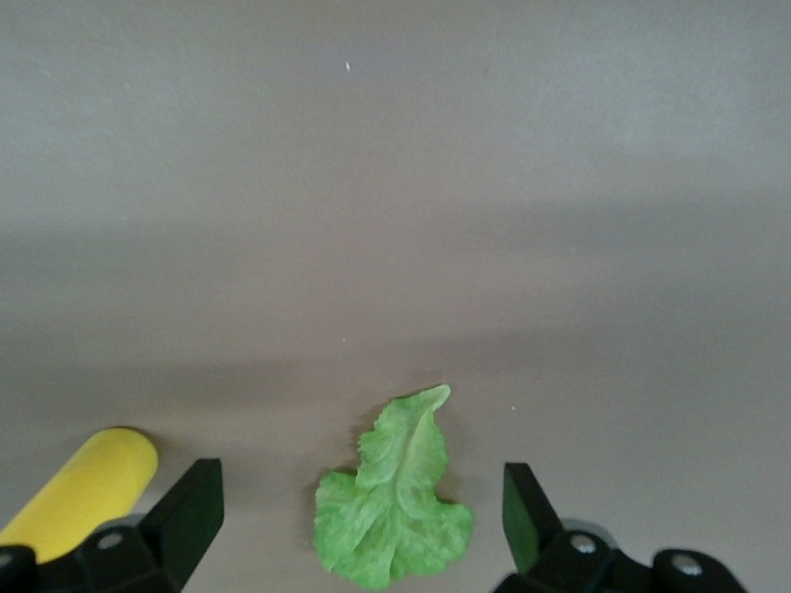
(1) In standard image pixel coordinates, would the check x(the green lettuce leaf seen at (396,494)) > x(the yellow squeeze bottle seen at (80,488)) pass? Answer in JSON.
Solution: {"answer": "yes"}
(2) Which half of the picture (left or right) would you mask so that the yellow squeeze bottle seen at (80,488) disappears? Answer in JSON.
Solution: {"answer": "left"}
